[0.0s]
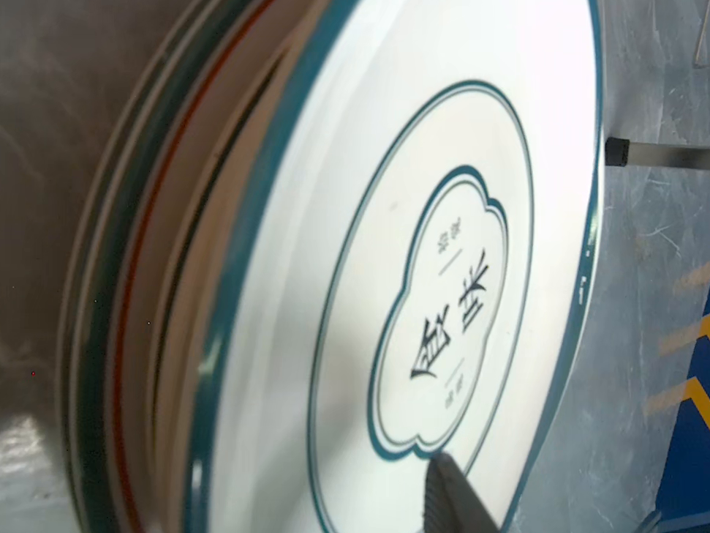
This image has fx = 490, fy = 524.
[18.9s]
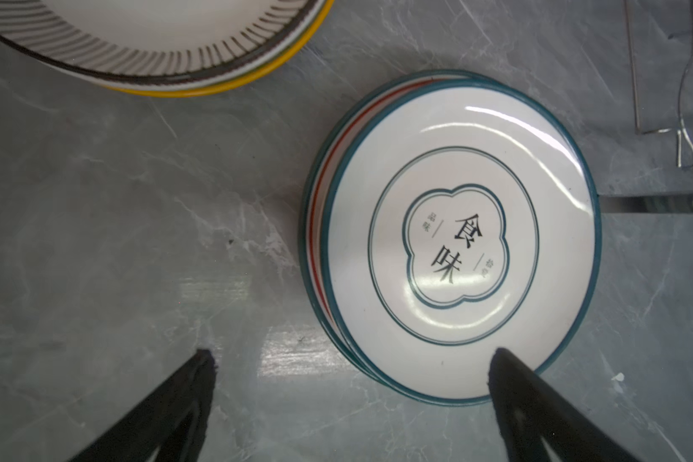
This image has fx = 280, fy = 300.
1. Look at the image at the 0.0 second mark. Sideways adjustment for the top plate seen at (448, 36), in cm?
2.4 right
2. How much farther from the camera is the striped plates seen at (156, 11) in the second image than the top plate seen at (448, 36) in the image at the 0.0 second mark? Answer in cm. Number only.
5.3
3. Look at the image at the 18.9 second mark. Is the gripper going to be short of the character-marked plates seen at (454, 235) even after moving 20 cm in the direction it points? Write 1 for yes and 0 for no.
0
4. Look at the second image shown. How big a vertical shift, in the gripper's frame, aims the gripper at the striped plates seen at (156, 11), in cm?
10.6 up
